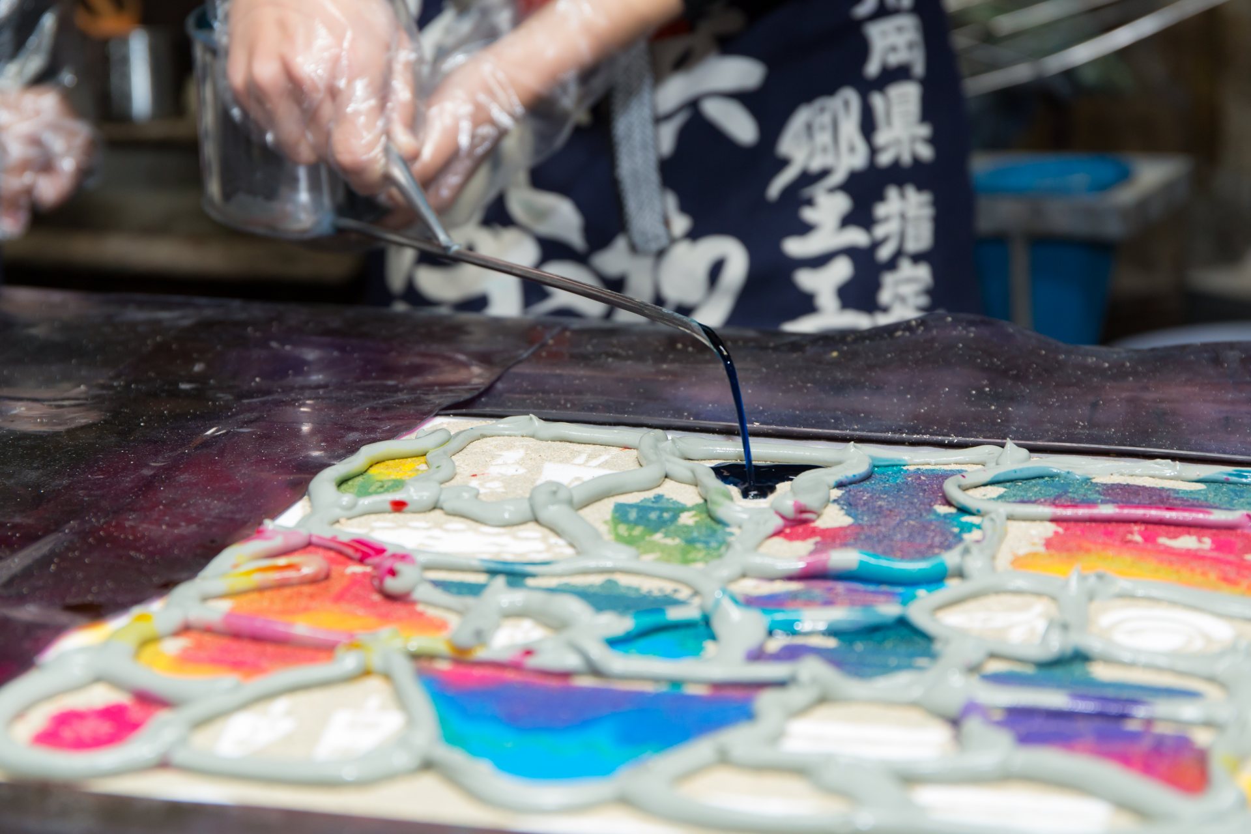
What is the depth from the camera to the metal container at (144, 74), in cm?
326.6
